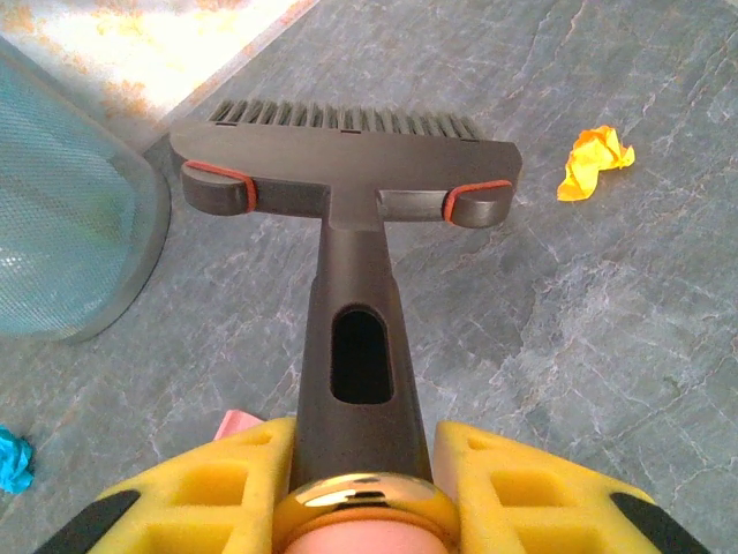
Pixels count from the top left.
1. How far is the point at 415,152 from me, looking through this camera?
183 millimeters
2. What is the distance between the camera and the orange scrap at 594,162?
259 millimeters
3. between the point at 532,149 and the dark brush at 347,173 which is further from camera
the point at 532,149
